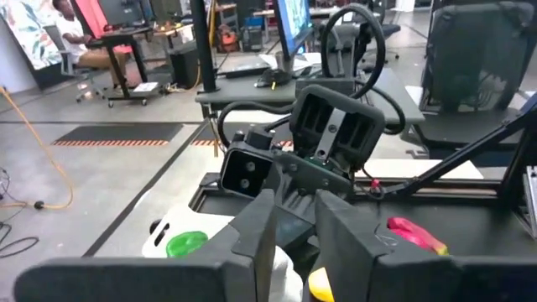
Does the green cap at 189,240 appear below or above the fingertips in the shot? In the shot, the green cap at 189,240 is below the fingertips.
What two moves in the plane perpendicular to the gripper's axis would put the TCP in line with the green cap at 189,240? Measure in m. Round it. Go 0.16 m left and 0.27 m down.
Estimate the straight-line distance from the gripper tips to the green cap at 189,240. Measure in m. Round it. The green cap at 189,240 is 0.45 m away.
